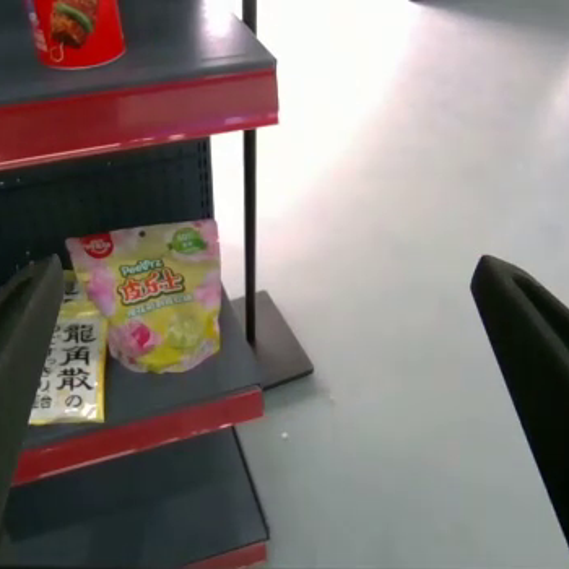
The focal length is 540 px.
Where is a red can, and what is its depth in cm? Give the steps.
Location: (75, 25)
Opposite edges: (33, 34), (122, 34)
Span in the image = 122 - 33 = 89 px
Actual span ≈ 6.2 cm
Distance = focal length × actual span / span in the image = 540 × 6.2 / 89 = 37.6 cm
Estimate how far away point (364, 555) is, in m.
1.030
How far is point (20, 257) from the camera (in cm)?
80.4
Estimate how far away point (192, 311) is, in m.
0.666
